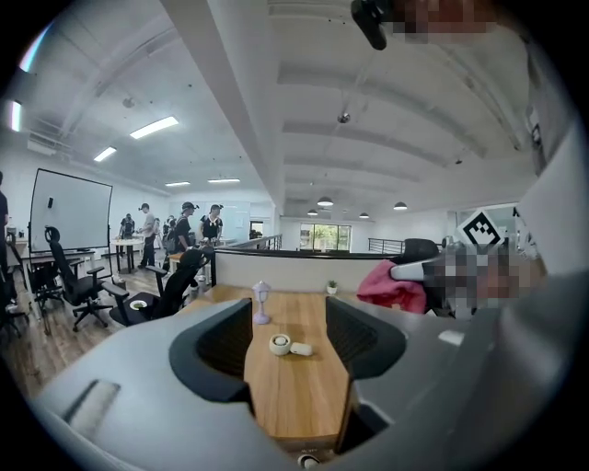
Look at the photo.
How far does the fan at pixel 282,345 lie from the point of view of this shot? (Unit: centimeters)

Approx. 38.6 cm.

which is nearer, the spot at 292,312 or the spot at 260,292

The spot at 260,292.

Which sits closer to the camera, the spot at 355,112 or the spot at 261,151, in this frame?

The spot at 261,151.

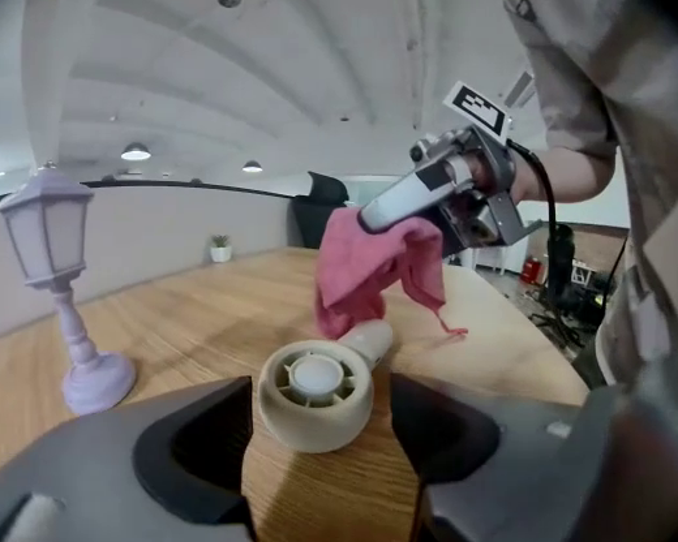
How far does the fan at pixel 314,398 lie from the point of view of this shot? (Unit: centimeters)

Approx. 10.2 cm.

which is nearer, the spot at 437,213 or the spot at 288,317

The spot at 437,213.

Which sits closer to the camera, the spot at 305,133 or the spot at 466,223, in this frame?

The spot at 466,223.

